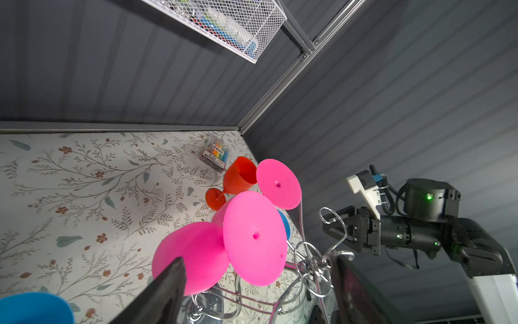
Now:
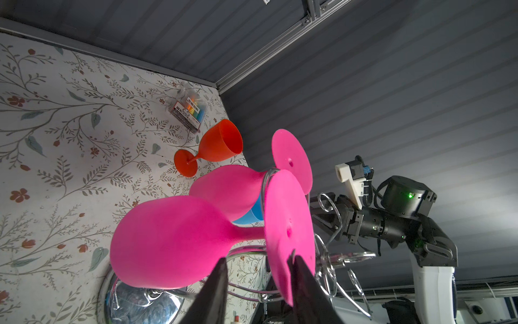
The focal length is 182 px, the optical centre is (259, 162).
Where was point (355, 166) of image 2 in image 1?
[364, 175]
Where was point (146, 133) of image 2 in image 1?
[182, 180]
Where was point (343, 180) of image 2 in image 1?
[355, 191]
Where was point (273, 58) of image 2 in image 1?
[282, 93]
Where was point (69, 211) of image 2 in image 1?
[130, 248]
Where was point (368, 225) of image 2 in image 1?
[392, 234]
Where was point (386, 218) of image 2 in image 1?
[411, 225]
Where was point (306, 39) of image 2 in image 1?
[307, 71]
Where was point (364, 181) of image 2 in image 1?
[378, 188]
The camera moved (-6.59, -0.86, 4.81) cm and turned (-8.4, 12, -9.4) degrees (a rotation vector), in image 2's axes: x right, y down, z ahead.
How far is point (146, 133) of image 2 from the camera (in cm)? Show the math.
Same point in image 1: (182, 180)
Lens distortion: small
With the camera's turn undone = (182, 180) rotated by (8.4, -12, 9.4) degrees = (132, 136)
Parallax in x = 132 − 146 = -14 px
Pixels from centre = 132 − 259 = -127 px
Depth = (focal length × move right − pixels from centre × move ahead) ÷ parallax = (182 × (-6.59) − (-127) × 4.81) ÷ (-14) = (-1199.38 − (-610.87)) ÷ (-14) = -588.51 ÷ (-14) = 42.0 cm
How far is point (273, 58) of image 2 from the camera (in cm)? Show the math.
Same point in image 1: (282, 93)
Lens distortion: small, but non-square pixels can throw off triangulation
Depth ≈ 74.1 cm
